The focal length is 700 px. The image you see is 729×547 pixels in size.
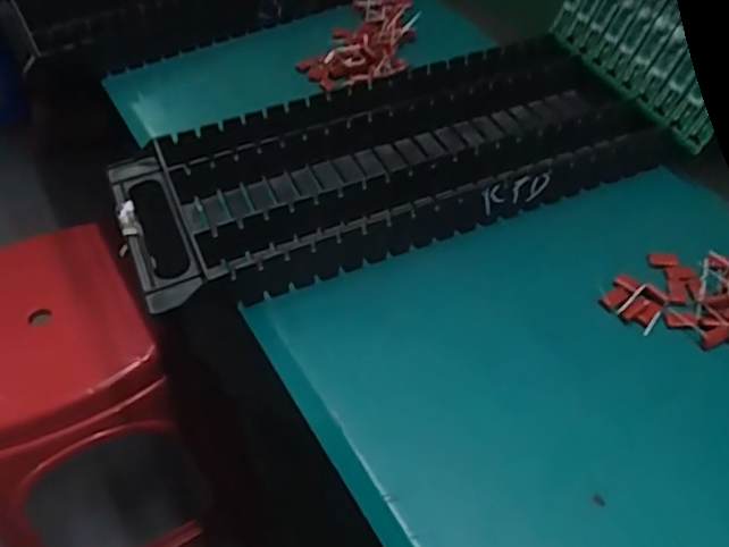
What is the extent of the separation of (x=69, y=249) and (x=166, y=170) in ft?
1.50

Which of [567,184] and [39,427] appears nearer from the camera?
[567,184]

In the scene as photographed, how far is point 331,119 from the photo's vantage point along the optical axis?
1.513ft

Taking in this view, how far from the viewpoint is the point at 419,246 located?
428 millimetres

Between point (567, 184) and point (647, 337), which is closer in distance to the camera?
point (647, 337)

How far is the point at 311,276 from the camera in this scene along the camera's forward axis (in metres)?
0.41

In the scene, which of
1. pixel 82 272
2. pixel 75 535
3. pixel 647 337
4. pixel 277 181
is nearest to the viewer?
pixel 647 337

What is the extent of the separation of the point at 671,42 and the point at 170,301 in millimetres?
542

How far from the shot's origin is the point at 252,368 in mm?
807

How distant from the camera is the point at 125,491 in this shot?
1073 mm

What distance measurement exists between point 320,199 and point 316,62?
0.19 metres

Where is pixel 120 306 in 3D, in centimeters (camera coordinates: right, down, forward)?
(-27.1, 3.7, 78.1)

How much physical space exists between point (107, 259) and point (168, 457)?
1.295 ft

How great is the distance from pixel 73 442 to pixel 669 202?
24.55 inches

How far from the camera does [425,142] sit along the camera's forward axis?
50.0 cm

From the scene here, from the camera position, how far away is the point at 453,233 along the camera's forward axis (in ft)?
1.42

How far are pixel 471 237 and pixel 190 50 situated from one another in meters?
0.30

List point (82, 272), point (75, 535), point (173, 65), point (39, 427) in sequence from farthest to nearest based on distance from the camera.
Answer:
point (75, 535)
point (82, 272)
point (39, 427)
point (173, 65)

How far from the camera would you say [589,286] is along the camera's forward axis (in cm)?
39.8

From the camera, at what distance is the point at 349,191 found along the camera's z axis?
16.48 inches

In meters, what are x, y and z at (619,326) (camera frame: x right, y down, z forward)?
(0.139, 0.029, 0.384)

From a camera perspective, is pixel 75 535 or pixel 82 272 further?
pixel 75 535

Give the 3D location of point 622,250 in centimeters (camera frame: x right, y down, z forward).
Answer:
(15.4, -1.4, 41.9)
